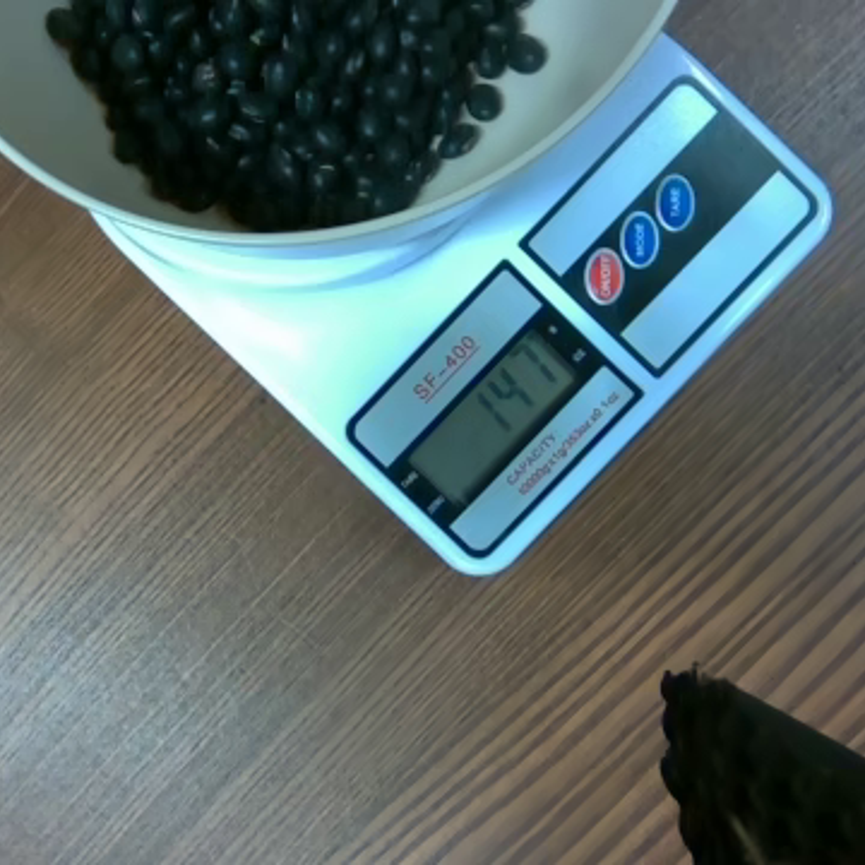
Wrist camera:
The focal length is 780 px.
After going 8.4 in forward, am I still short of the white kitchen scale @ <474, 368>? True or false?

False

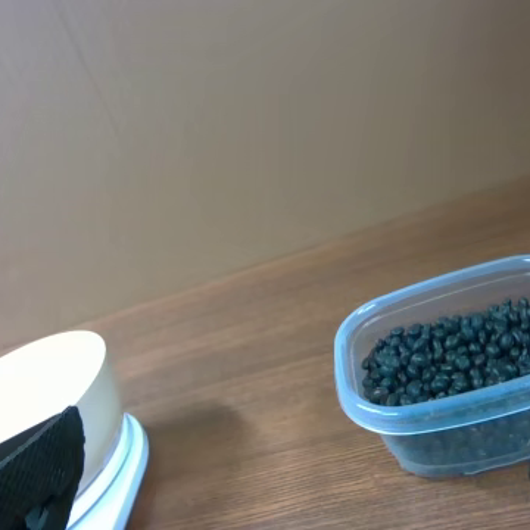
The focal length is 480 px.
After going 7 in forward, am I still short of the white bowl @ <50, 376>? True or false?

True

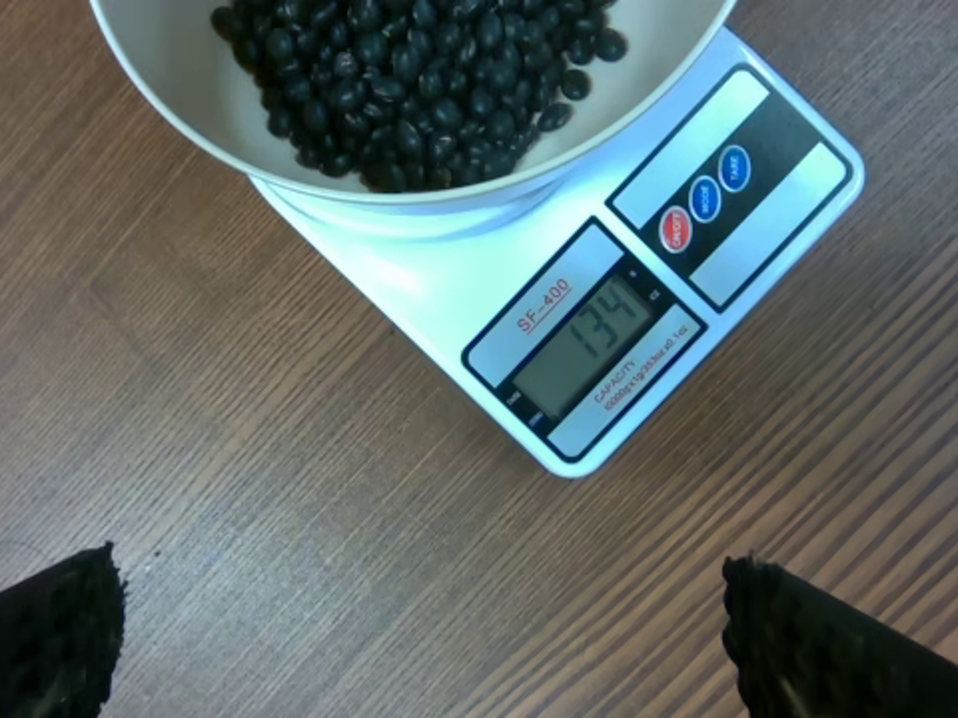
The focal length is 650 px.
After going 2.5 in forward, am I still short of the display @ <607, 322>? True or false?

True

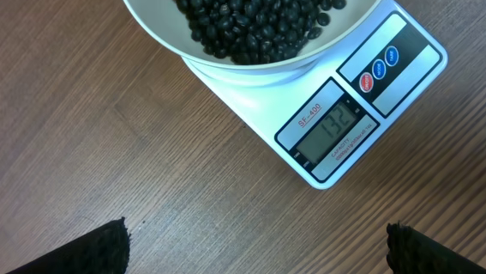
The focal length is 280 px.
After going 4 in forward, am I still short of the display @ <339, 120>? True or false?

True

